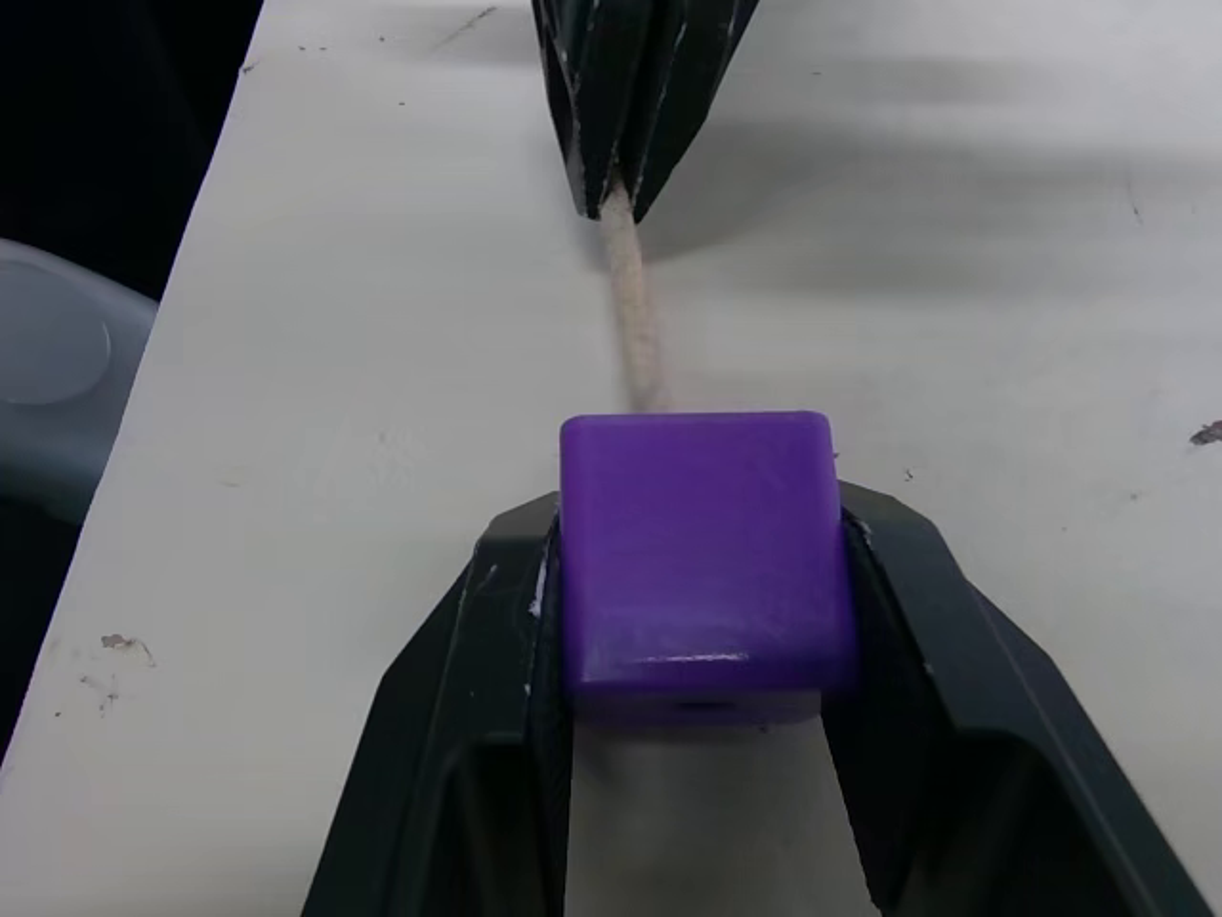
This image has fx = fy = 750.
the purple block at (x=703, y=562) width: 2.8 centimetres.
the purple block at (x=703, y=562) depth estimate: 7.3 centimetres.
